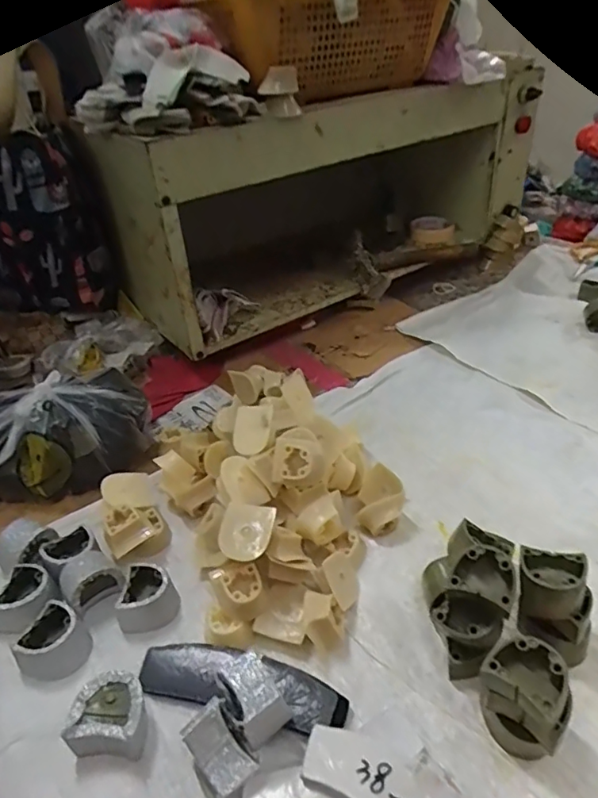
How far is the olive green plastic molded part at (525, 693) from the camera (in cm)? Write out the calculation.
Endpoints: (526, 635), (526, 760)
True size ≈ 8.0 cm
Apparent size = 760 − 635 = 125 px
Focal length ≈ 530 px
Distance = focal length × true size ÷ apparent size = 530 × 8.0 ÷ 125 = 33.9 cm
